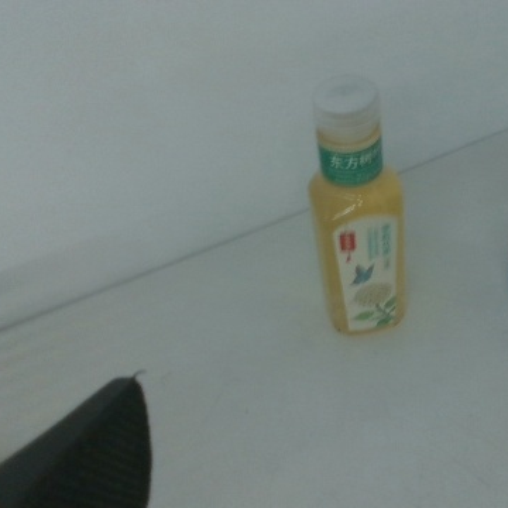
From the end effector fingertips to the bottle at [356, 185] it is 29.1 cm.
